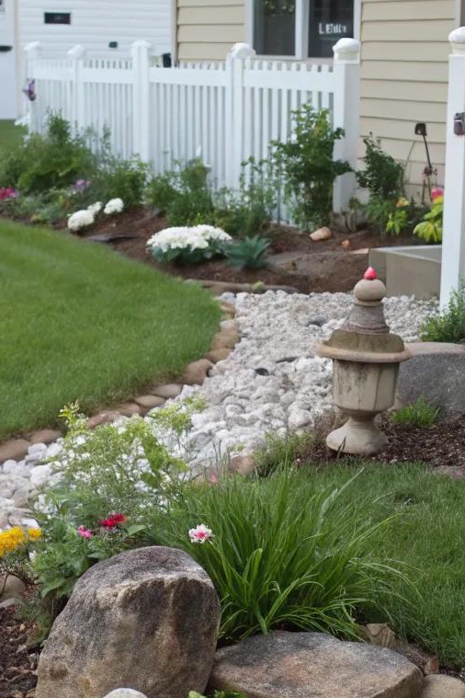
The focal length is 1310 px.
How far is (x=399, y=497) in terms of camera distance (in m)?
4.28

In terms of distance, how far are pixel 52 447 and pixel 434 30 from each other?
5.33 meters

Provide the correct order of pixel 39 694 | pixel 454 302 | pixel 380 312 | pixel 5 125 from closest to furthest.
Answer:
pixel 39 694 < pixel 380 312 < pixel 454 302 < pixel 5 125

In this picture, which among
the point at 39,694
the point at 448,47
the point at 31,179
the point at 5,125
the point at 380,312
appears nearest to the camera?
the point at 39,694

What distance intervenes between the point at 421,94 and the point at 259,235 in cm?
157

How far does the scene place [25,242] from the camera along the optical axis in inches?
378

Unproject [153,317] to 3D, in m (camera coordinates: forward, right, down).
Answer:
(6.99, -0.43, -0.17)

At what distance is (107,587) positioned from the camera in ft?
9.52

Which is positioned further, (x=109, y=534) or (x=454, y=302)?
(x=454, y=302)

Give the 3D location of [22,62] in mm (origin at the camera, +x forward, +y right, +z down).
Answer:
(24054, -3888, -5310)

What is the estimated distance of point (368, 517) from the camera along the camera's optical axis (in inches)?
146

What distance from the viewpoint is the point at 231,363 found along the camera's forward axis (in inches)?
247

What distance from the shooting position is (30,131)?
13.0 m

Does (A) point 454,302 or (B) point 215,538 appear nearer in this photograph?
(B) point 215,538

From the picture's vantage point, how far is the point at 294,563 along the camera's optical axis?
3258 millimetres

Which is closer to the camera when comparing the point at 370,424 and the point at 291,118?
the point at 370,424

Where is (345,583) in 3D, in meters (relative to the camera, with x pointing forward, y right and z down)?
(3.32, 0.28, 0.59)

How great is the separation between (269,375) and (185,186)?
4.25 m

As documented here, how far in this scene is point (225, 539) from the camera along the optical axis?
3255mm

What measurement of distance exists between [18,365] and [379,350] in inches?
82.8

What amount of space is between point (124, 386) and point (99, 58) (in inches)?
315

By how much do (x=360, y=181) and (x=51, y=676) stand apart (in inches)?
270

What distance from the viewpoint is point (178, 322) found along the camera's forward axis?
686cm
